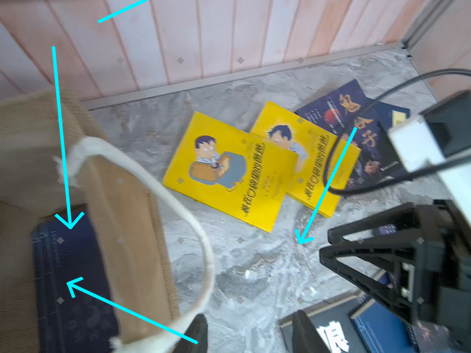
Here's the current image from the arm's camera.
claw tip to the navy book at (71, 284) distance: 12.6 inches
